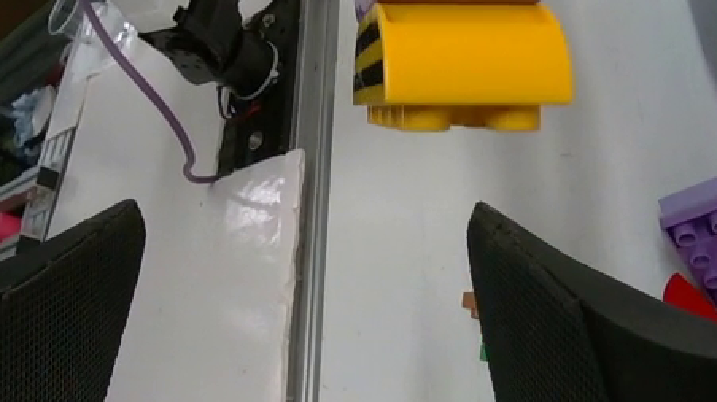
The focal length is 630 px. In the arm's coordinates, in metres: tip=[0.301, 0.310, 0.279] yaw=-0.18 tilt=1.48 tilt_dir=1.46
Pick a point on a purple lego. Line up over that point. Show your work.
Purple lego: at (700, 220)
Going straight down, the gripper lands at: (640, 391)
Error right in the picture ≈ 0.058 m
Error up in the picture ≈ 0.060 m
Picture right, in the arm's axes = (cos(yaw), sin(yaw)) = (cos(-0.18), sin(-0.18)) = (0.984, -0.179)
Picture up, in the arm's axes = (-sin(yaw), cos(yaw)) = (0.179, 0.984)
Move = error right * picture right + error up * picture up = 0.058 * (0.984, -0.179) + 0.060 * (0.179, 0.984) = (0.068, 0.049) m
Goal = tip + move = (0.301, 0.310) + (0.068, 0.049) = (0.369, 0.359) m
Length of the move = sqrt(0.068^2 + 0.049^2) = 0.084 m
Lined up before moving (within 0.02 m)? 0.084 >= 0.02, so no
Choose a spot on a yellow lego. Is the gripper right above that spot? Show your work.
Yellow lego: at (437, 65)
Going straight down, the gripper lands at: (640, 391)
Error right in the picture ≈ 0.054 m, after correcting for the viewing angle (in raw pixels, the point is left of the landing spot)
Error up in the picture ≈ 0.000 m
Picture right, in the arm's axes = (cos(yaw), sin(yaw)) = (cos(-0.18), sin(-0.18)) = (0.984, -0.179)
Picture up, in the arm's axes = (-sin(yaw), cos(yaw)) = (0.179, 0.984)
Move = error right * picture right + error up * picture up = 0.054 * (0.984, -0.179) + 0.000 * (0.179, 0.984) = (0.053, -0.010) m
Goal = tip + move = (0.301, 0.310) + (0.053, -0.010) = (0.354, 0.300) m
Length of the move = sqrt(0.053^2 + (-0.010)^2) = 0.054 m
Lined up (within 0.02 m)? 0.054 >= 0.02, so no
